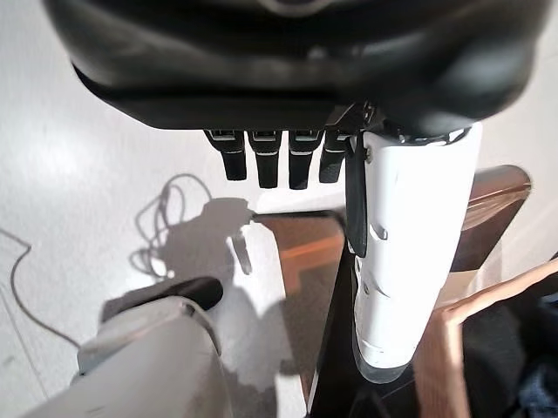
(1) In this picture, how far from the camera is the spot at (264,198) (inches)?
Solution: Around 24.1 in.
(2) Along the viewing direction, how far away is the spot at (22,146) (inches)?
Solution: Around 19.3 in.
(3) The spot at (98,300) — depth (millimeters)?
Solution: Around 489 mm.
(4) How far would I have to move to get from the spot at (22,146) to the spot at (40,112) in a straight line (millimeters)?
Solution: Around 70 mm.
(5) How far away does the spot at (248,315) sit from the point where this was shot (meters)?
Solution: Around 0.563 m.
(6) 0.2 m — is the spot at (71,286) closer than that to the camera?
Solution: No.
